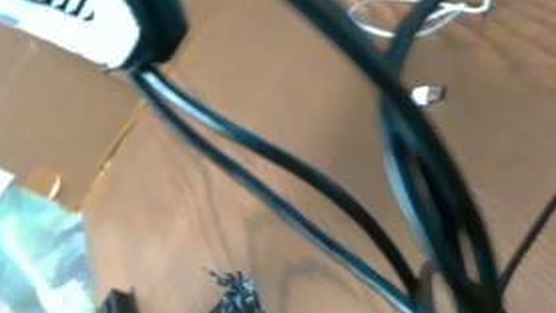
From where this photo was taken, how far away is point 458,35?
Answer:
48.1 cm
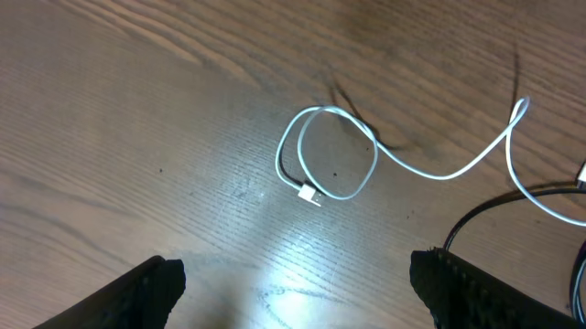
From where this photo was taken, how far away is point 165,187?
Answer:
31.7 cm
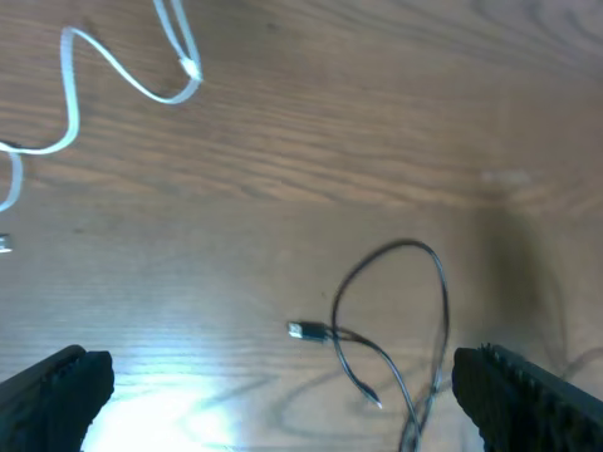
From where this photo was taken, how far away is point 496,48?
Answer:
53.0 cm
